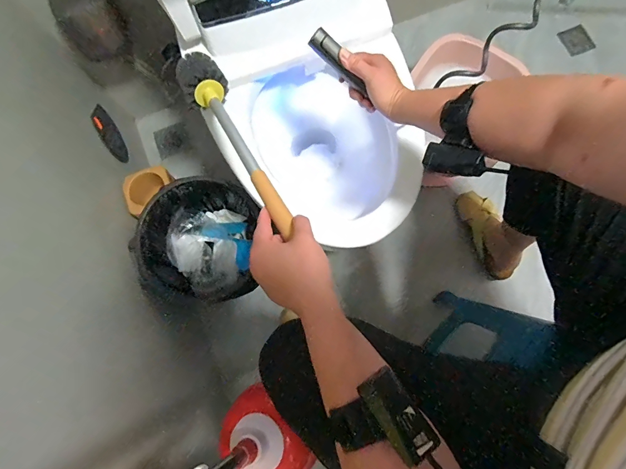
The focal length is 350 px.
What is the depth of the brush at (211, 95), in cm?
51.1
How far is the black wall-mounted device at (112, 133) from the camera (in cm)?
83.3
